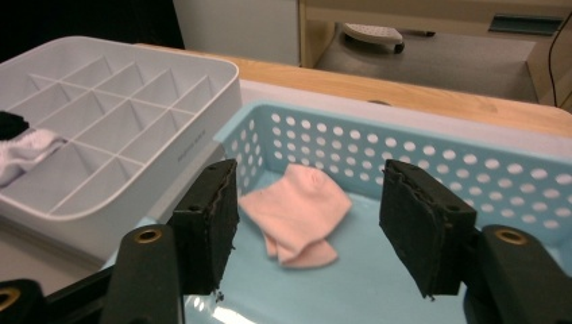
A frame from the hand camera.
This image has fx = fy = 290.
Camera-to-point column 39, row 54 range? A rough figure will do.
Roughly 40 cm
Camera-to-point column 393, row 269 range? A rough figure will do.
Roughly 24 cm
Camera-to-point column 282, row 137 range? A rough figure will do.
Roughly 29 cm
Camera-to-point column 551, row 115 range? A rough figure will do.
Roughly 39 cm
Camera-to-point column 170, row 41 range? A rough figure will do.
Roughly 143 cm
